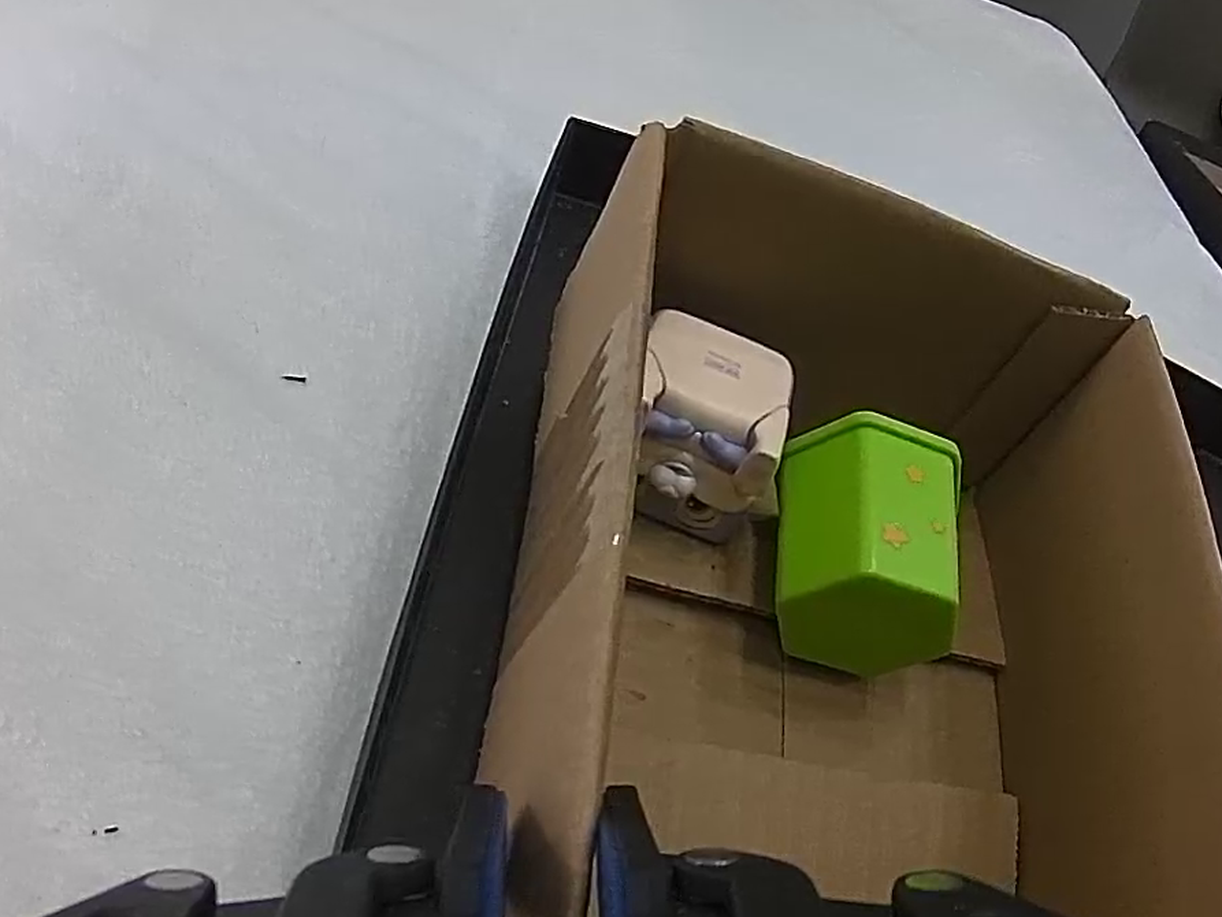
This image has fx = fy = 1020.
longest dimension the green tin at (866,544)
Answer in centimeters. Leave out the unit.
6.8
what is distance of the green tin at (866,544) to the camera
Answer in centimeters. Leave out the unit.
22.8
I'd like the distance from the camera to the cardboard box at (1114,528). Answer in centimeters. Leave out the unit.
23.2
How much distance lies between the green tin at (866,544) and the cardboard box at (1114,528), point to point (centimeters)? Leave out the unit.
7.1
